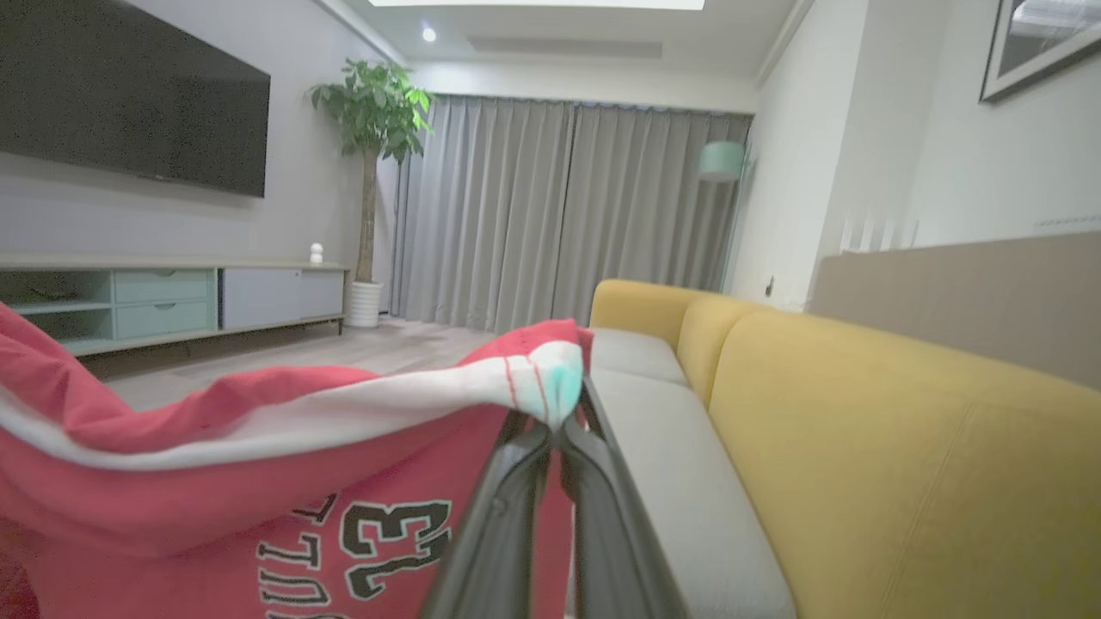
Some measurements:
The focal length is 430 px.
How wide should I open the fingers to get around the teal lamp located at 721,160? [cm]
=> Approximately 27 centimeters.
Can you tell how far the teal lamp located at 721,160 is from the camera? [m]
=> I'd estimate 2.75 meters.
